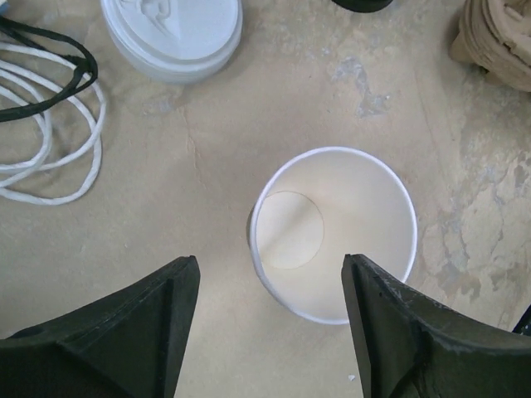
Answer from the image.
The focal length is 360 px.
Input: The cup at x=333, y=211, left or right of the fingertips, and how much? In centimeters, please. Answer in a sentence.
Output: Relative to the jaws, the side-to-side position of the cup at x=333, y=211 is 3.9 centimeters to the right.
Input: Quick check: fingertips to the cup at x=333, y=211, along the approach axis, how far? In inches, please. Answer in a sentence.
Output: The axial distance from the jaws to the cup at x=333, y=211 is 3.7 inches.
